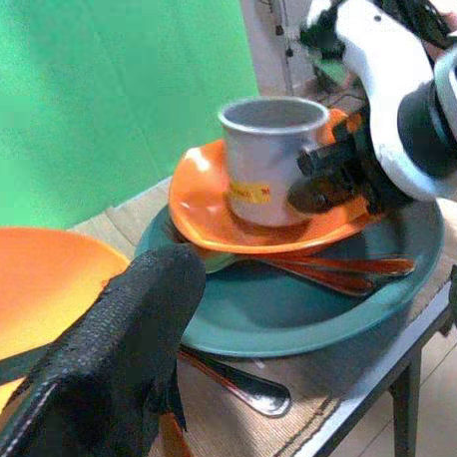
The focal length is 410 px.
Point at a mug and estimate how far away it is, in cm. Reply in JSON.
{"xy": [268, 130], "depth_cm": 26.0}
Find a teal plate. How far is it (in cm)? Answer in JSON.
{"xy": [257, 311], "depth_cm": 28.3}
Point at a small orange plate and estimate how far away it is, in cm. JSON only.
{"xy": [202, 215], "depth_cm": 31.0}
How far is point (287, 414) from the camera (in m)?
0.23
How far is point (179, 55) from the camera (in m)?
0.42
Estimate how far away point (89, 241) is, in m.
0.26
